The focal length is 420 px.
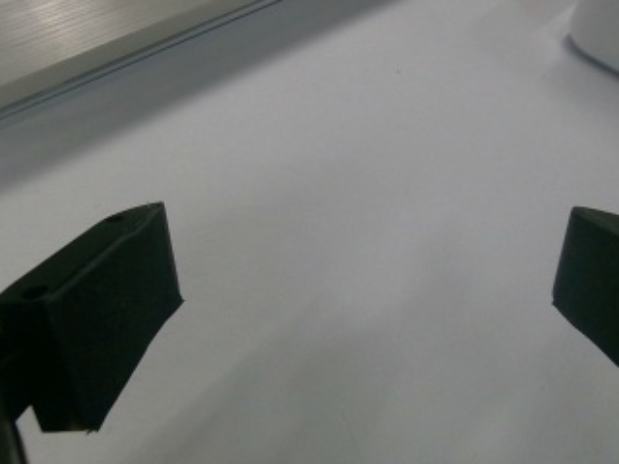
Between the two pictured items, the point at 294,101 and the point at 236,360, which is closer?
the point at 236,360

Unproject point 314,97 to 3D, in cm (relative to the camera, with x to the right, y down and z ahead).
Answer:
(0.3, -6.5, 20.4)

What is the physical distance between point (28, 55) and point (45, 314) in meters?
0.191

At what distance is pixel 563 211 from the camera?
162 mm

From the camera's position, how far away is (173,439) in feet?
0.398

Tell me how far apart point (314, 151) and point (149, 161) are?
0.070 m

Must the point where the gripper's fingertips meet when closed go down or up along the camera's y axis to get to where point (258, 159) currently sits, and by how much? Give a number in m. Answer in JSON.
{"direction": "up", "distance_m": 0.033}

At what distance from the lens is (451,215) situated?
0.163 meters

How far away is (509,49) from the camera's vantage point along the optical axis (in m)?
0.224

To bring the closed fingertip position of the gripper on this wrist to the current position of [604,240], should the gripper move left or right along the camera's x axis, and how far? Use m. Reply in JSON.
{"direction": "right", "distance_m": 0.040}

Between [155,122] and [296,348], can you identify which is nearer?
[296,348]

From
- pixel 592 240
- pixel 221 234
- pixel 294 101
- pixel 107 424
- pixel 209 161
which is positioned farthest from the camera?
pixel 294 101

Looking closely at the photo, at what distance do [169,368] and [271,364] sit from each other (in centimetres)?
3.2

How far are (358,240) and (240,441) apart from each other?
78 mm

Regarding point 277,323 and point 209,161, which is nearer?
point 277,323

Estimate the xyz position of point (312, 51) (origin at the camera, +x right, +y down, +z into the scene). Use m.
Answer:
(0.002, -0.097, 0.226)

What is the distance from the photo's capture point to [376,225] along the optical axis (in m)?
0.161

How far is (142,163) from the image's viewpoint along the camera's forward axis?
0.600ft

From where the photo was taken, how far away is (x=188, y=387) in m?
0.129

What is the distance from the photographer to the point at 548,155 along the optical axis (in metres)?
0.179

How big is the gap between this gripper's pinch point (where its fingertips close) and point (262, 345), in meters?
0.054

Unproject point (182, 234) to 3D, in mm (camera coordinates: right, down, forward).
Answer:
(-47, 1, 162)

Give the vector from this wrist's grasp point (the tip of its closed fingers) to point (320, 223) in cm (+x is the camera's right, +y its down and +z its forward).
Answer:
(-1.3, -0.5, 5.2)

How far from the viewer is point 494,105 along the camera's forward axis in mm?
199

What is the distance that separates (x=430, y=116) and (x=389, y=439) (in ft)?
0.464

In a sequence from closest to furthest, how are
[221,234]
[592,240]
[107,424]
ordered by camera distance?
[592,240] → [107,424] → [221,234]

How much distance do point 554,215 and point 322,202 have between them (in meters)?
0.093
